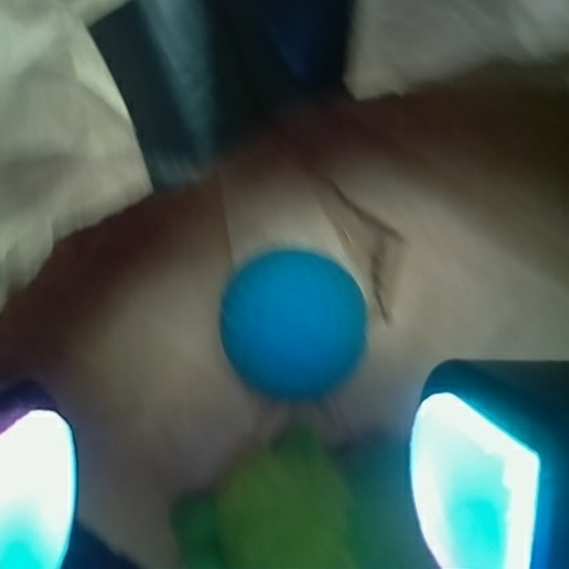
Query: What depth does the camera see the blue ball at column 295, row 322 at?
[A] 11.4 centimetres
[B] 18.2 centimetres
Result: A
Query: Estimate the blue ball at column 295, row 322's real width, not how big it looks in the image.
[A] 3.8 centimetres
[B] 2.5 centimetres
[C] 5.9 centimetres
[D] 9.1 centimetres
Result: A
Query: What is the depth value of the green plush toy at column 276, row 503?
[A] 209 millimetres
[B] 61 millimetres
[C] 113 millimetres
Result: C
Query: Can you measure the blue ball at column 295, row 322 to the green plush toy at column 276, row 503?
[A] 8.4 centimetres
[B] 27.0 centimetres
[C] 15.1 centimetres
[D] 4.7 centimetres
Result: D
